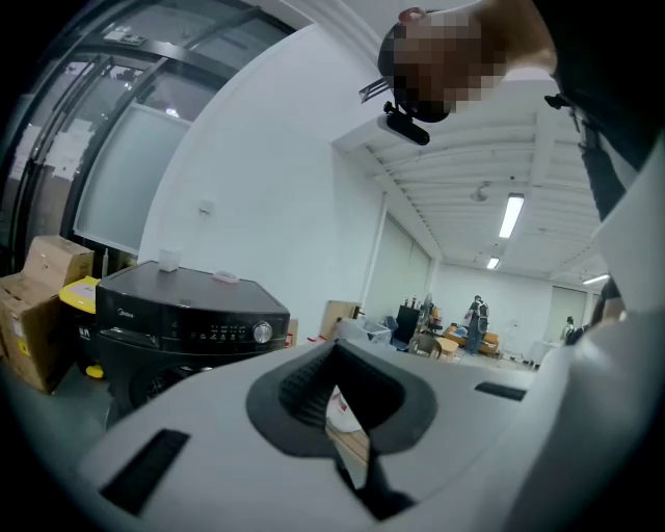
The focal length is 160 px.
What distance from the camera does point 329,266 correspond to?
1.660 meters

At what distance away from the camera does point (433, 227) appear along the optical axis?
317.6 centimetres

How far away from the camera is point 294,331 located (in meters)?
1.432

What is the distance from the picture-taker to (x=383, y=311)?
2.938m

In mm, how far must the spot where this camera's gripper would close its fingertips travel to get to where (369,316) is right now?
2683

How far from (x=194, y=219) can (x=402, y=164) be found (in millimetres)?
2239

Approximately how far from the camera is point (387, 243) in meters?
2.666

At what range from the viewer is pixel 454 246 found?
12.391 ft

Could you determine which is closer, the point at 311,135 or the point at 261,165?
the point at 261,165

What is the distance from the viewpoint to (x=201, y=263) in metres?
0.873

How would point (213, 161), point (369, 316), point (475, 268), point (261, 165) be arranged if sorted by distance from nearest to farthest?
point (213, 161)
point (261, 165)
point (369, 316)
point (475, 268)

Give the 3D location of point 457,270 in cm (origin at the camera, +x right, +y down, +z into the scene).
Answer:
(423.4, 19.0, 464.2)

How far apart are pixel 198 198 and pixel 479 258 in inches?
232.69

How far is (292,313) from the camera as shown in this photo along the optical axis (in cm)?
142.5

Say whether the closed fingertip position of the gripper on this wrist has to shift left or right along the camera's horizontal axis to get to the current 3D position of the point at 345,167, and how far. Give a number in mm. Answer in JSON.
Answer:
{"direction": "right", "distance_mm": 97}

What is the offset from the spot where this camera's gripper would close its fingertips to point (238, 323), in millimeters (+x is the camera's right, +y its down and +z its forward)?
(-280, 109, 268)

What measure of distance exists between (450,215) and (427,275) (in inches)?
109.00

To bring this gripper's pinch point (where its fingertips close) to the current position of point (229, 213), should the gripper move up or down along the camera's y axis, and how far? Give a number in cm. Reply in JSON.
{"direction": "up", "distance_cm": 42.2}

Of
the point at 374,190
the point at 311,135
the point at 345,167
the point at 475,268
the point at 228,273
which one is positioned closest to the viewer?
the point at 228,273

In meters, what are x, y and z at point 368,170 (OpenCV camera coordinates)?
(0.414, -1.218, 1.811)

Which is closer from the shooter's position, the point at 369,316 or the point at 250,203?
the point at 250,203

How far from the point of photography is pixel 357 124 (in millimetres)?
1135

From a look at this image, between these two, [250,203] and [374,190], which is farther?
[374,190]

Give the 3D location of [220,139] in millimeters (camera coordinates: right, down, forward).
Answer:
(-829, -905, 784)

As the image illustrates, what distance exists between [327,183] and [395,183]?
1.292 m

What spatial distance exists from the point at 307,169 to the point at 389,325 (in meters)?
2.552

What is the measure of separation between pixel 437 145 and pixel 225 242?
2.195 metres
